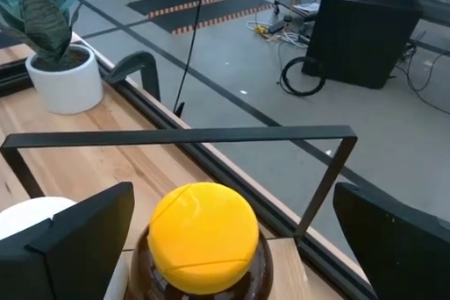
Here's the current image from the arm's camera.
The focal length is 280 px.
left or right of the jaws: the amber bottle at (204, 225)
Left, no doubt.

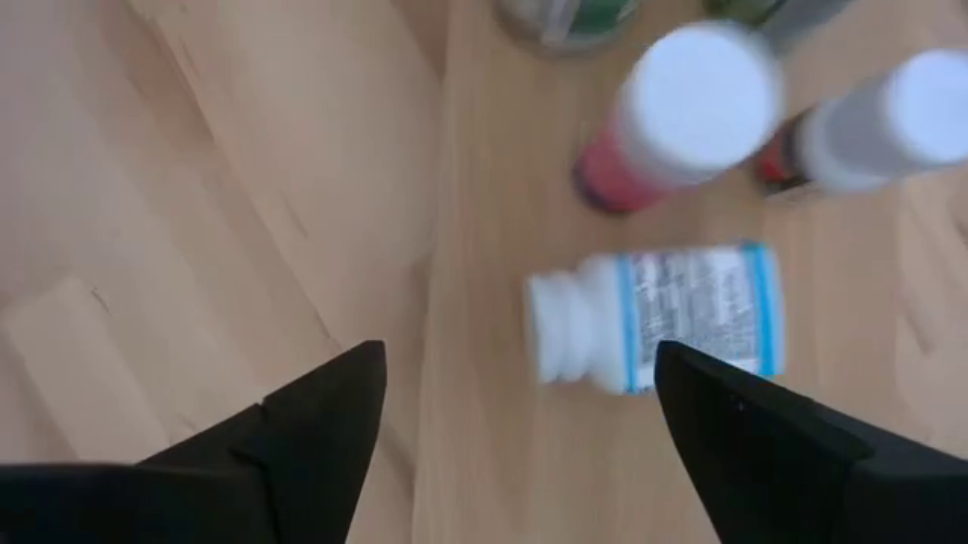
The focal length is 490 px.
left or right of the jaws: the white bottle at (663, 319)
Right, no doubt.

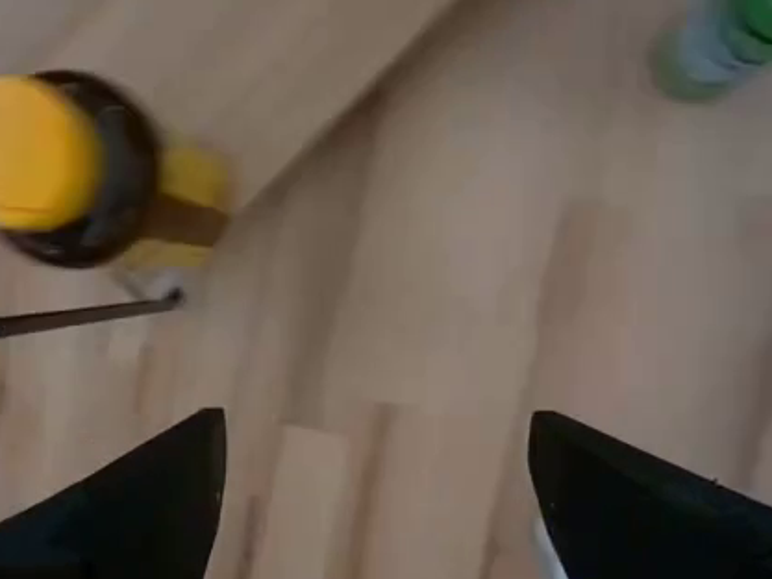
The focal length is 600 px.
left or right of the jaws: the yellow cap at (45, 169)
Left, no doubt.

